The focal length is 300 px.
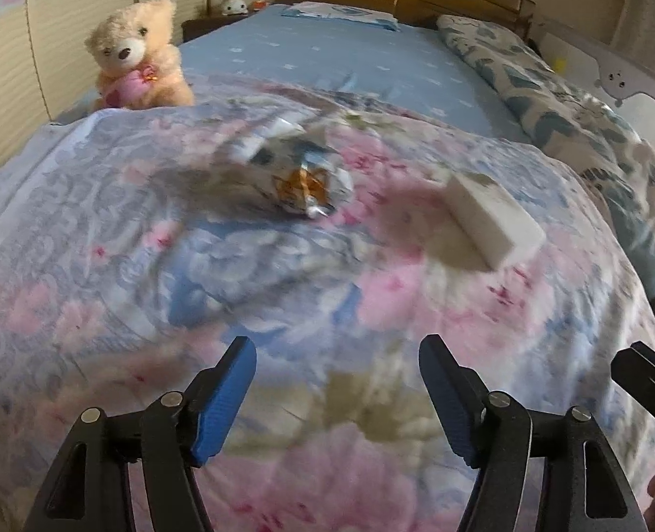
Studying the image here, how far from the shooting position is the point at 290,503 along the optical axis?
0.102m

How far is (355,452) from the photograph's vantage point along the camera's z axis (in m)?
0.119

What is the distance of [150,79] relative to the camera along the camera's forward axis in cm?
30.8

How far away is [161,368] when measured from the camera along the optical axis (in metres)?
0.132

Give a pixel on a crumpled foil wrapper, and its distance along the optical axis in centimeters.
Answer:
[308,184], 18.2 centimeters

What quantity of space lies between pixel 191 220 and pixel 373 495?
0.650ft

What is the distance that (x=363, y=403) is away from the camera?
13.4 cm

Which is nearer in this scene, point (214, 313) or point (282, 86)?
point (214, 313)

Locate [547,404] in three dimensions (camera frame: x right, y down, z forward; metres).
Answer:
(0.130, 0.084, 0.132)

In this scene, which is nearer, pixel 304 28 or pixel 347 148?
pixel 347 148

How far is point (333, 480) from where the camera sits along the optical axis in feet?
0.362

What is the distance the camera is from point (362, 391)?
138mm

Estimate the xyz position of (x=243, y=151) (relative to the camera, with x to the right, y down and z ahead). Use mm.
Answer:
(-75, -102, 250)

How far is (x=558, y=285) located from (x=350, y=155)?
210 mm

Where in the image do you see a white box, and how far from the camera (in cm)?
[491, 219], 18.3 cm

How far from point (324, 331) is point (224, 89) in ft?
1.630

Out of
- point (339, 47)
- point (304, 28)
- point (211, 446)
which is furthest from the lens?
point (304, 28)

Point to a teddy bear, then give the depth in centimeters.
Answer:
(135,56), 26.7 centimeters

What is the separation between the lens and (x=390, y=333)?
6.20 inches

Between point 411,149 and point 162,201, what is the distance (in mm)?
232
